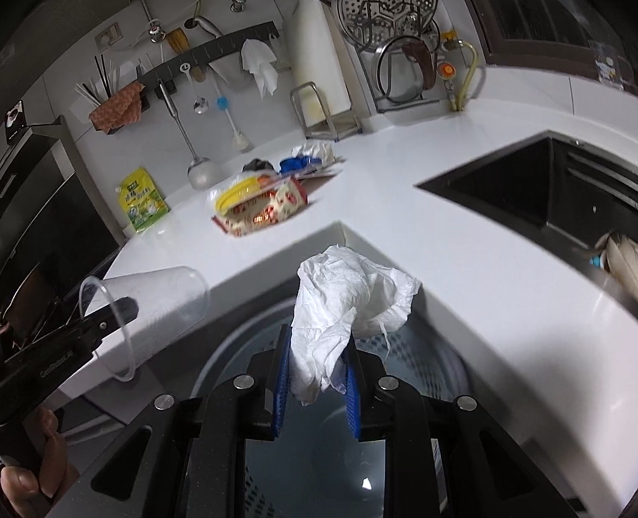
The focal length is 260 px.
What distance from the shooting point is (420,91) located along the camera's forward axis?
535 mm

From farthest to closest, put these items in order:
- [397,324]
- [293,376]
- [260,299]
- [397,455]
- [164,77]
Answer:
[164,77] > [260,299] > [397,324] > [293,376] > [397,455]

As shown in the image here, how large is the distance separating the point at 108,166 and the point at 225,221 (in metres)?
0.64

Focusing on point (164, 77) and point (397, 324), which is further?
point (164, 77)

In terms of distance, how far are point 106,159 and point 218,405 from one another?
0.87 m

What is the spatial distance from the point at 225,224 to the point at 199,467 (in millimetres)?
310

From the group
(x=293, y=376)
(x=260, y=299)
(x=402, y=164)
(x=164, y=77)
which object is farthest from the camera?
(x=164, y=77)

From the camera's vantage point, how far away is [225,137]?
68.8 cm

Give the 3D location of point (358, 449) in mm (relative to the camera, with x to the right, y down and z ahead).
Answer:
(65, 303, 327)

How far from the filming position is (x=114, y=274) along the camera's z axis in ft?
1.49

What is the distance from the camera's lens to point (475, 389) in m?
0.15

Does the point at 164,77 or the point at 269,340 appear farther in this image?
the point at 164,77

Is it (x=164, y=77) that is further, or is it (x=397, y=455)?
(x=164, y=77)

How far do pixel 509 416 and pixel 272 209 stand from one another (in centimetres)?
30.5

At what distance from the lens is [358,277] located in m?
0.13

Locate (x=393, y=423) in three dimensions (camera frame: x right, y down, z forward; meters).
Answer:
(0.021, 0.045, 0.058)

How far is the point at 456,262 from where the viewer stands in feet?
0.54

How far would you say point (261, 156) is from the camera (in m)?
0.75

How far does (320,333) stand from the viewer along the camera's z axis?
0.11 m

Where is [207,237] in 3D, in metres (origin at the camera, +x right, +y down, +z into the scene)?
(-0.170, -0.035, 0.368)

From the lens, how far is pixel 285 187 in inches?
11.52

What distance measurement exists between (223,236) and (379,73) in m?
0.47

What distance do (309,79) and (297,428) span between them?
2.498 feet
